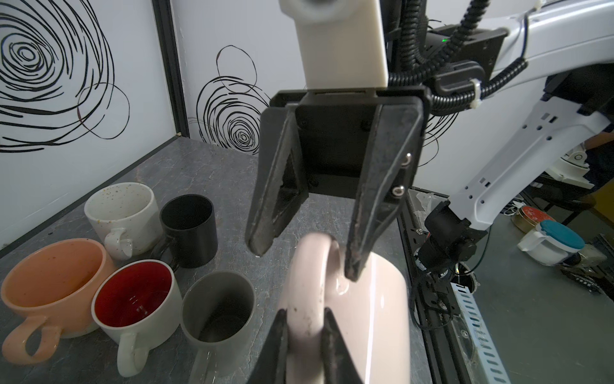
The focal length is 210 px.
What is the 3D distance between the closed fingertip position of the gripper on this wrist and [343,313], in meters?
0.020

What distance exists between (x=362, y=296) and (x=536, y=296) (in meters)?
0.637

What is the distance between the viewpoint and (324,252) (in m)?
0.091

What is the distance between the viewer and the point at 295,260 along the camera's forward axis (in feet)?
0.300

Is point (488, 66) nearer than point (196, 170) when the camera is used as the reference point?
Yes

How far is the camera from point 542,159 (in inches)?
11.78

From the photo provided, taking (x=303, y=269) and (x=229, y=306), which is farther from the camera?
(x=229, y=306)

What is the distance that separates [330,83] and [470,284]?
54.8 centimetres

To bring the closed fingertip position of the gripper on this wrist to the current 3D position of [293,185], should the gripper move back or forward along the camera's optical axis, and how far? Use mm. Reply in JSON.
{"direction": "forward", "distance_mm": 57}

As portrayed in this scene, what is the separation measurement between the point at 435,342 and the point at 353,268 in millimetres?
403

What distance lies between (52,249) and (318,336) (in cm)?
38.6

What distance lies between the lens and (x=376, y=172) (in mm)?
97

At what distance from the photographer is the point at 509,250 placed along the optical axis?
0.577 m

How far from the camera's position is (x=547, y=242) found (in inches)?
21.03

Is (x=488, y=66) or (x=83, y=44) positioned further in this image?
(x=83, y=44)

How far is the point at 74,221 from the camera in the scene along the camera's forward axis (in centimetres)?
41.0

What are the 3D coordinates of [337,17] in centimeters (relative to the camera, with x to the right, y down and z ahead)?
(1.5, -7.5, 9.8)

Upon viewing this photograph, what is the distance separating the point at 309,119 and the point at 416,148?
0.065 m

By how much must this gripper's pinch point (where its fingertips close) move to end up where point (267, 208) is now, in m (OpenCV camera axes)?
(-0.018, -0.045, 0.015)

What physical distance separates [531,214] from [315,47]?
0.875 m

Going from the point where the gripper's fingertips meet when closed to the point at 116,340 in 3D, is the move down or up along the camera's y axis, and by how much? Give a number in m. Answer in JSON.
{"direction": "down", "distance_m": 0.108}

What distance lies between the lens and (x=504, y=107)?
1.825 ft

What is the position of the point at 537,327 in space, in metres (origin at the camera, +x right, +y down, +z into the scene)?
(0.461, 0.244, 0.423)

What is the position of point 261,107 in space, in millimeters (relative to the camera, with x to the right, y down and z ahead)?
(-134, -255, 665)

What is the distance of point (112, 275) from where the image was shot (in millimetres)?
273

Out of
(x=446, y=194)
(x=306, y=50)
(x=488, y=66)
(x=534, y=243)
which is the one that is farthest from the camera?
(x=446, y=194)

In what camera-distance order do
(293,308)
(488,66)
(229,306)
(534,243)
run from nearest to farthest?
(293,308)
(488,66)
(229,306)
(534,243)
